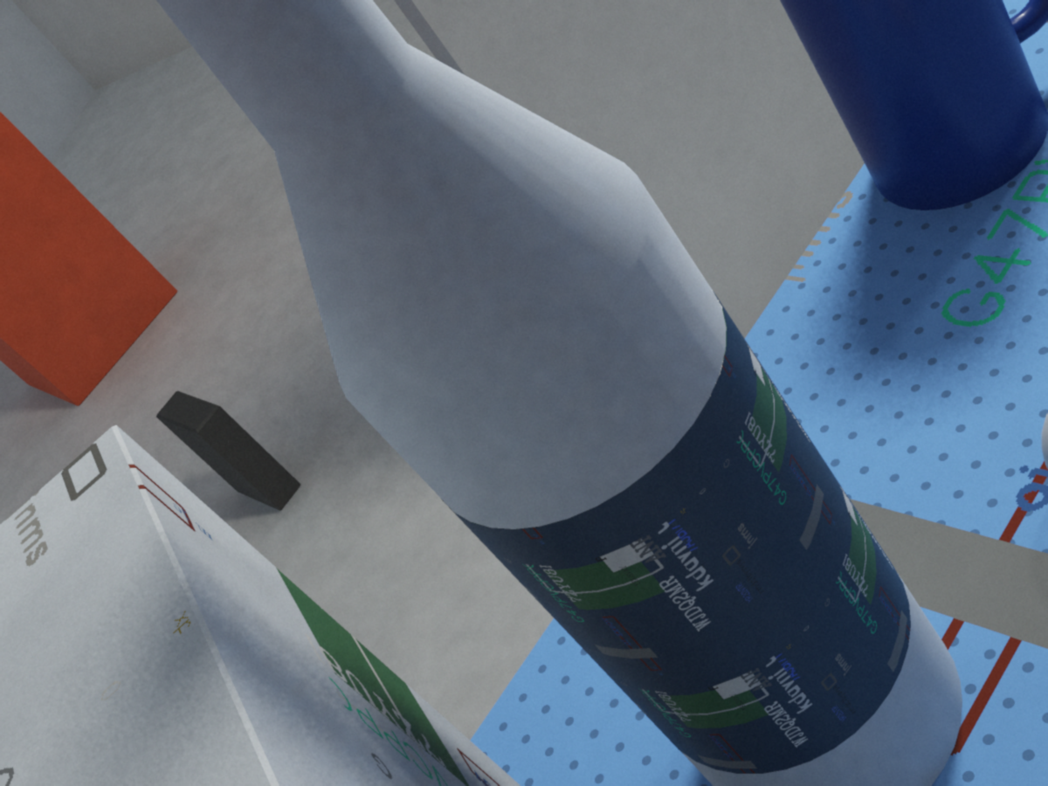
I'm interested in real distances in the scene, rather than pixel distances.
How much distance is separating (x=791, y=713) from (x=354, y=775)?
14.1 centimetres

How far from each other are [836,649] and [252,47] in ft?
0.636

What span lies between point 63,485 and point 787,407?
6.28 inches

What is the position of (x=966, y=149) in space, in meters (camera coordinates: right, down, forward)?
(0.154, -0.085, 0.498)

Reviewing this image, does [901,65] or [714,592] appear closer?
[714,592]

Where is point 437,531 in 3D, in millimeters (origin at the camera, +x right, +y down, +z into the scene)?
(-124, 199, 2055)

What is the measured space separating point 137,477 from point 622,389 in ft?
0.308

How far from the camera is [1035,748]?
1.210 ft

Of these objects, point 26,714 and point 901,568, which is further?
point 901,568

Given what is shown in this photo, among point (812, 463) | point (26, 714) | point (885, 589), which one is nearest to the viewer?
point (26, 714)

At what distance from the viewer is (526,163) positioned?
267 millimetres

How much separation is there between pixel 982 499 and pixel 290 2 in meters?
0.275

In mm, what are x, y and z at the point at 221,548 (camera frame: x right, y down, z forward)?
(-60, 31, 284)

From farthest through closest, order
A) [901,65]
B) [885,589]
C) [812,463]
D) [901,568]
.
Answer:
1. [901,65]
2. [901,568]
3. [885,589]
4. [812,463]

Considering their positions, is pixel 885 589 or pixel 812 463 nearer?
pixel 812 463

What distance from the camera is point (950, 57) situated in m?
0.475

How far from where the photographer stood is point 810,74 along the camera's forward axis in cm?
190.7

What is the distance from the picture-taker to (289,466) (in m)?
2.366

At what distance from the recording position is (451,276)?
0.262m

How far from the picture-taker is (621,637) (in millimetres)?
323

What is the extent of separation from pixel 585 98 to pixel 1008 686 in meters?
1.341

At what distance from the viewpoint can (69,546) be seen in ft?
0.874

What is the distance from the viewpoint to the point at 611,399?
276 millimetres
